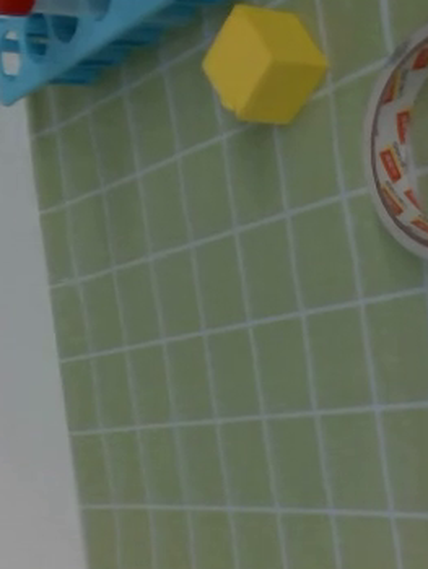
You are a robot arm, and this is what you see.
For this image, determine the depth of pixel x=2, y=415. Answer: 68.0 cm.
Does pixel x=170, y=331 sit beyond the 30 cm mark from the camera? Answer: Yes.
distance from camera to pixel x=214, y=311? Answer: 56.0 cm.
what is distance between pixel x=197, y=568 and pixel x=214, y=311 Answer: 15.9 cm.
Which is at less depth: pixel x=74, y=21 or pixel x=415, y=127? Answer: Pixel x=415, y=127.
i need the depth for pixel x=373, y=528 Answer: 46.6 cm.
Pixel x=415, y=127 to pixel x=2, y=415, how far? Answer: 37.4 cm.
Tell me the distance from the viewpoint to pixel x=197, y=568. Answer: 59.0 cm.
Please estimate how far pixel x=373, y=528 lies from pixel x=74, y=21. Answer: 32.7 cm.
